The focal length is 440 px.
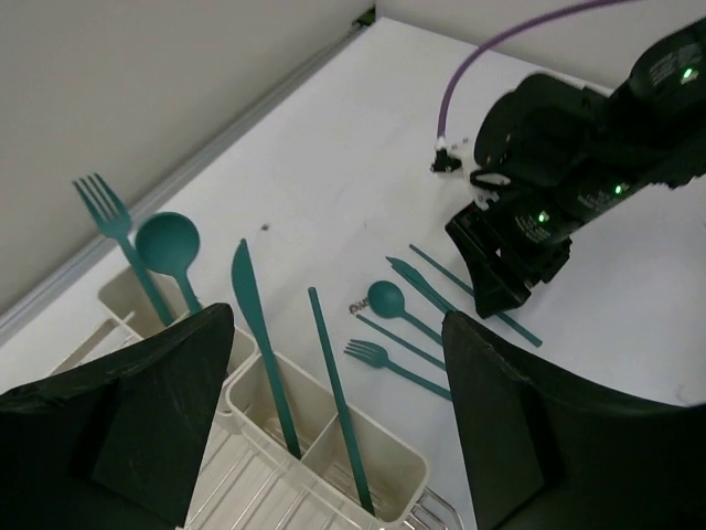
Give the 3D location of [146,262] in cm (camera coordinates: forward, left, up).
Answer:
(28.7, 13.7, 0.4)

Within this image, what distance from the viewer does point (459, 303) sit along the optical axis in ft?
1.634

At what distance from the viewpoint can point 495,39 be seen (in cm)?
73.3

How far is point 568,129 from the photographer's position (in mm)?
285

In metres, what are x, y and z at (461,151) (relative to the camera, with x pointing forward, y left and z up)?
(0.404, -0.102, 0.109)

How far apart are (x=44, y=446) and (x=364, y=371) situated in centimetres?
40.8

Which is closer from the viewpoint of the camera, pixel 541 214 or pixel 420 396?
pixel 541 214

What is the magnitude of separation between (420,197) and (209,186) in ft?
0.973

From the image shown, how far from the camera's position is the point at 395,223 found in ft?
1.847

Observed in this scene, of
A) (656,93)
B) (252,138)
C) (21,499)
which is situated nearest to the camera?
(21,499)

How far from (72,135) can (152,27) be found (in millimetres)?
160

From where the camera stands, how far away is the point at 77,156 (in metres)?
0.513

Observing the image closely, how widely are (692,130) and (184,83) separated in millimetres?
573

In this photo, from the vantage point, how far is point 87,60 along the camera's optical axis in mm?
470

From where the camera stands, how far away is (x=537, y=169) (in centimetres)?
30.5

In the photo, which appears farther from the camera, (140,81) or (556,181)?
(140,81)

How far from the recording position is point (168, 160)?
63.1cm

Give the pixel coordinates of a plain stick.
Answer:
(332, 372)
